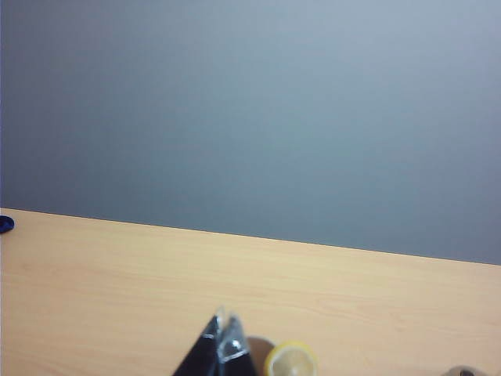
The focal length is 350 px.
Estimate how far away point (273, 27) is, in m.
0.597
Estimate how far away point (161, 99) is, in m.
0.666
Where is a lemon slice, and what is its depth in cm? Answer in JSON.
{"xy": [291, 362], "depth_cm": 33.6}
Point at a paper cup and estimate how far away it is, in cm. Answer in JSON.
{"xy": [258, 347], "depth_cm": 37.2}
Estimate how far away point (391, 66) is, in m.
0.611
